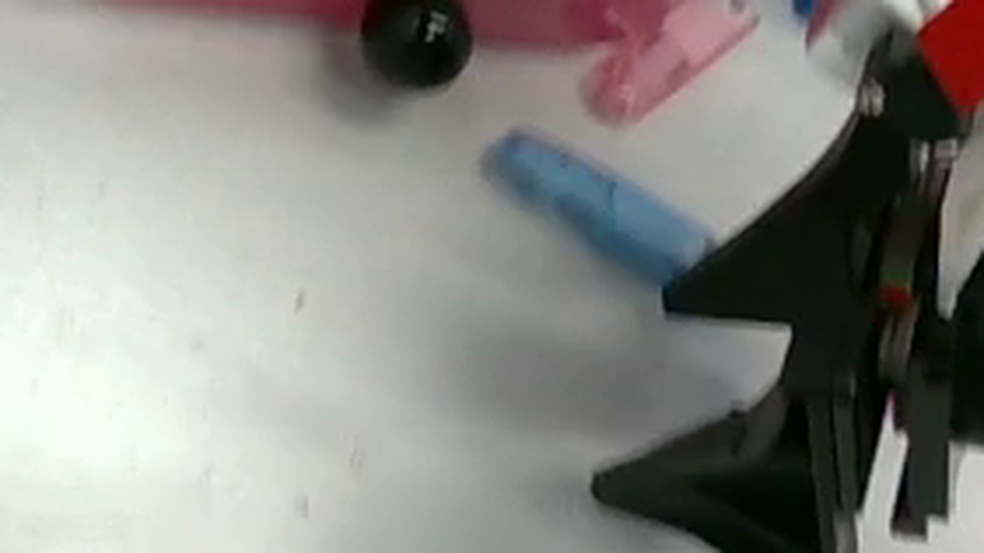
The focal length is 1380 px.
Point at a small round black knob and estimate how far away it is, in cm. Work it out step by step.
Position in the image: (414, 22)
Edges: (362, 36), (470, 36)
Size in the image = 470 − 362 = 108 px
Real size ≈ 2.9 cm
Depth = focal length × real size / size in the image = 1380 × 2.9 / 108 = 37.1 cm
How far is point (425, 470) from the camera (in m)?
0.372
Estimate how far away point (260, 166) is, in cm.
36.2
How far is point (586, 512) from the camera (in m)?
0.403
